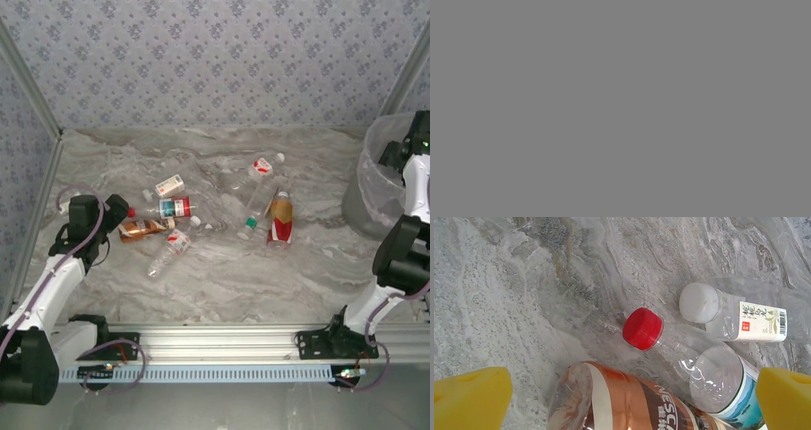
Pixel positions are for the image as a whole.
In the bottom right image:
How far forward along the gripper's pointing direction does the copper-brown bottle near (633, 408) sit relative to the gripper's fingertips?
Still 0.038 meters.
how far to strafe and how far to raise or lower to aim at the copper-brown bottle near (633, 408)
Needs 0.000 meters to the right and 0.063 meters down to point at the copper-brown bottle near (633, 408).
